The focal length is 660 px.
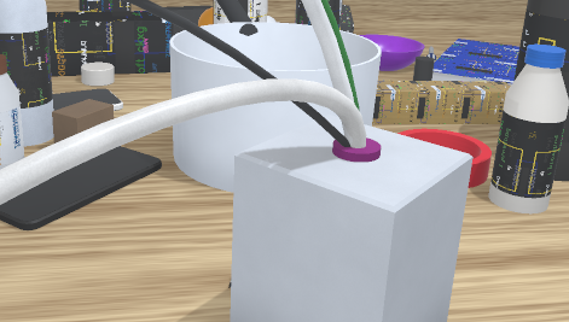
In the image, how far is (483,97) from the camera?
2.547ft

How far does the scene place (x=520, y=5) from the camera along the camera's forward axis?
1.636 m

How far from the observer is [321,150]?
0.374 metres

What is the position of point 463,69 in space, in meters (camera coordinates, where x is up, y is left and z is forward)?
(0.127, -0.246, 0.917)

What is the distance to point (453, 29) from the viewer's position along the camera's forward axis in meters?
1.315

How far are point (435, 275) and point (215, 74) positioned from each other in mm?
259

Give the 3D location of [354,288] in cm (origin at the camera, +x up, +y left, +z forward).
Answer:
(-6.4, -3.5, 34.1)

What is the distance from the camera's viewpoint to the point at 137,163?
0.615 meters

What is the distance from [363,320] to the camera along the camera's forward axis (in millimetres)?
343

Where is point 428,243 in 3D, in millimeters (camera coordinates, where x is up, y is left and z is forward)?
(-44, -77, 360)

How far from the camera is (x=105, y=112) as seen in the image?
65.4cm

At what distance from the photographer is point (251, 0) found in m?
0.958

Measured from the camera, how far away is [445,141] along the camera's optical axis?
2.262 ft

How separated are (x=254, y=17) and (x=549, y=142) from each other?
0.529 m
